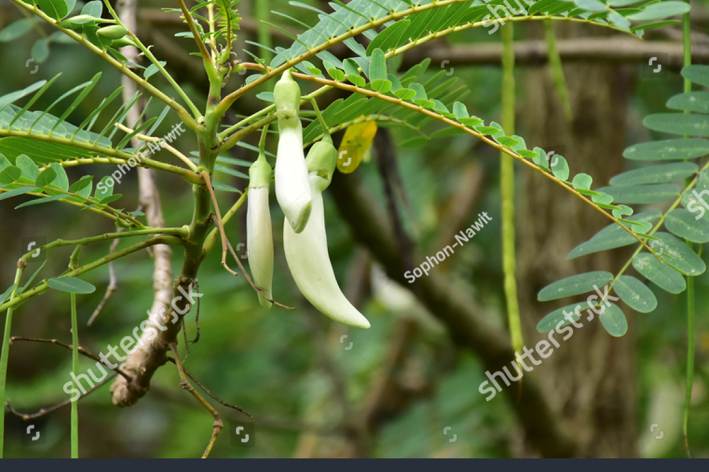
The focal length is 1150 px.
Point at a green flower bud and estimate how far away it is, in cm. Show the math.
Location: (260, 227)
Edge pixels: (258, 159), (264, 306)
Span in the image = √((264 - 258)² + (306 - 159)²) = 147 px
Real span ≈ 6.5 cm
Depth = focal length · real span / span in the image = 1150 · 6.5 / 147 = 50.9 cm
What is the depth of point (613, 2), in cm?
47.9
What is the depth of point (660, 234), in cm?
58.1
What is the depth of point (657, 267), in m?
0.582
